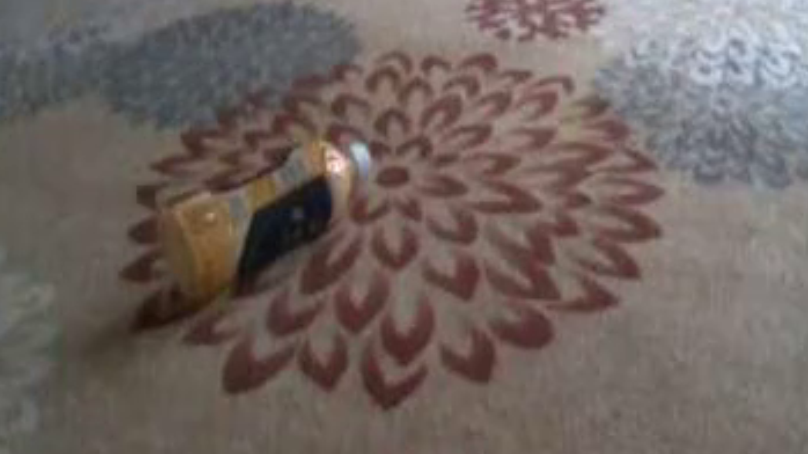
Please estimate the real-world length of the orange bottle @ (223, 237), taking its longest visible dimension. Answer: 21.5 cm.
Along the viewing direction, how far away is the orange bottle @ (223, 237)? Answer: 66.4 cm.
